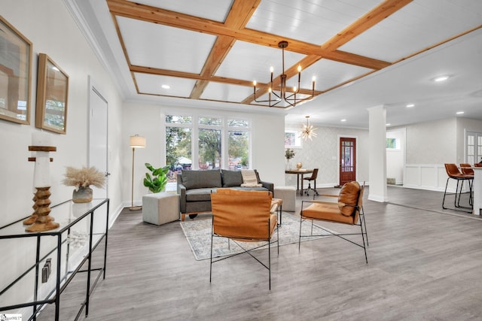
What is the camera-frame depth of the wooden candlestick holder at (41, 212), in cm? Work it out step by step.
Edge pixels: (42, 187), (42, 231)
True span parallel to the image plane ≈ 24.7 cm
Span in the image = 231 - 187 = 44 px
Focal length ≈ 220 px
Depth = focal length · true span / span in the image = 220 · 24.7 / 44 = 123.5 cm
